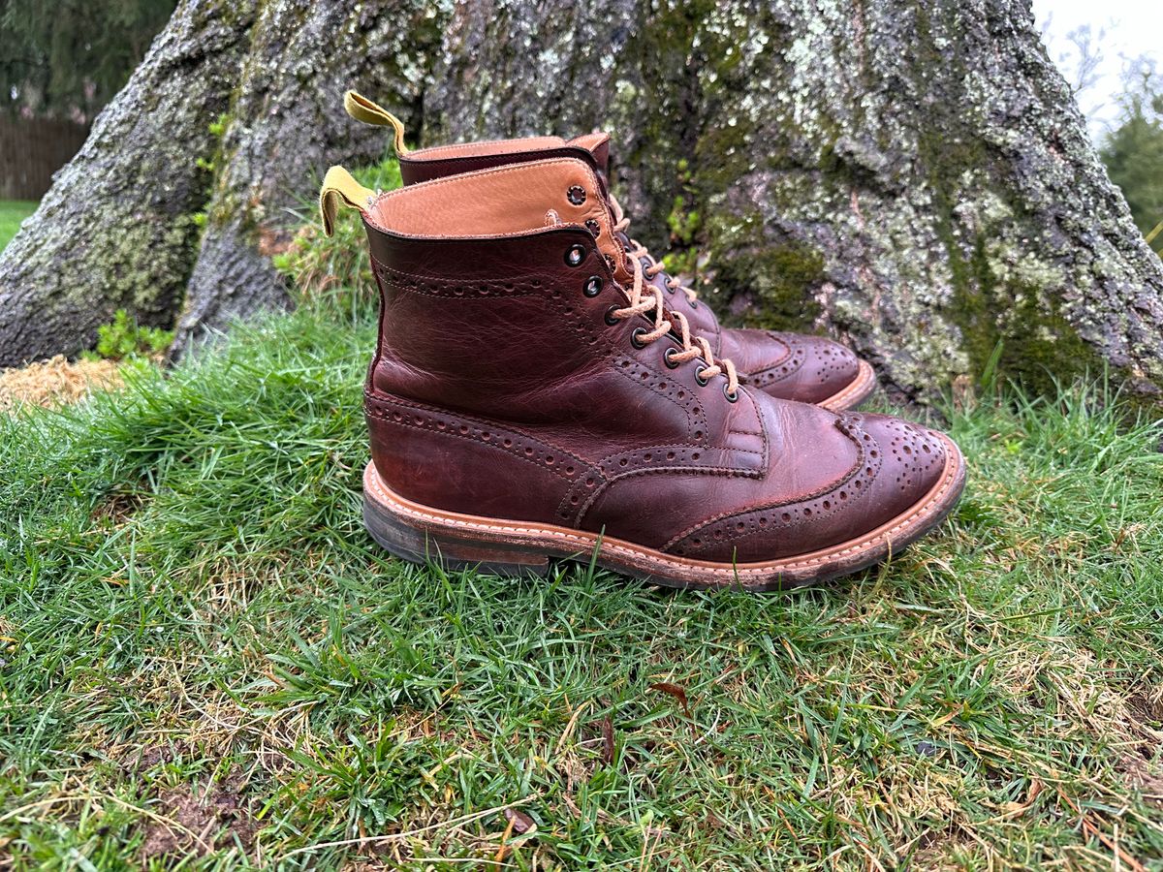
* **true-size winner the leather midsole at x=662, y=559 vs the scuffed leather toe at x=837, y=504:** leather midsole
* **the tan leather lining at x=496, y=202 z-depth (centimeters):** 42.1
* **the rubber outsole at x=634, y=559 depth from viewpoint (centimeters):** 46.9
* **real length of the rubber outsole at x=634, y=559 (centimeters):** 29.5
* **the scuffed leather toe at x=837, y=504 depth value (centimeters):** 47.3
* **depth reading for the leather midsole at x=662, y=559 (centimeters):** 47.0
